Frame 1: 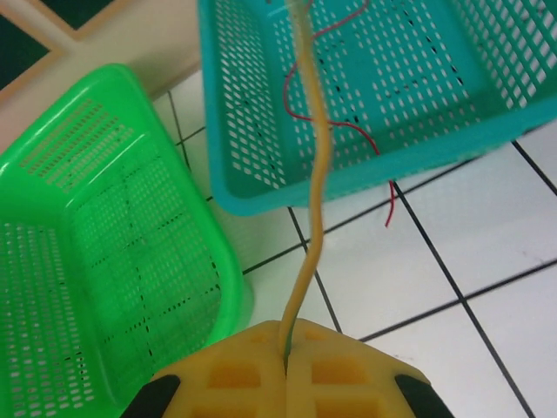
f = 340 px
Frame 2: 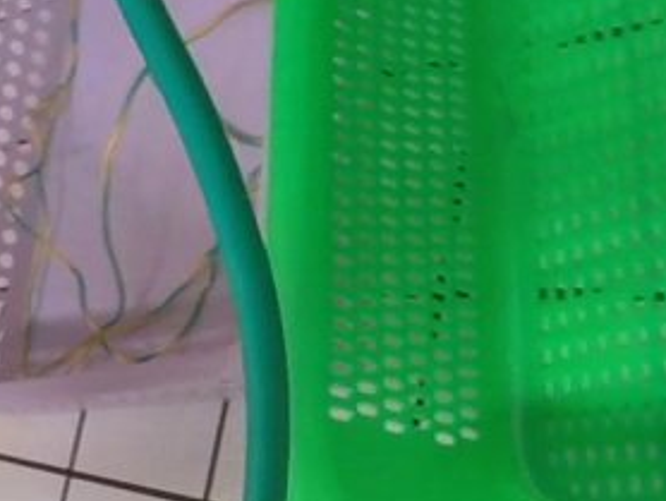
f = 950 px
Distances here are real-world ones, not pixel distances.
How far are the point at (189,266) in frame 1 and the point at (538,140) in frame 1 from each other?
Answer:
13.5 inches
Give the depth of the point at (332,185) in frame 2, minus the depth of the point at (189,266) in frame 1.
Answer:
-2.2 inches
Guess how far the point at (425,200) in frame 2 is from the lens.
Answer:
13.7 inches
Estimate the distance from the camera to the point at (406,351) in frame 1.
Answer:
10.6 inches
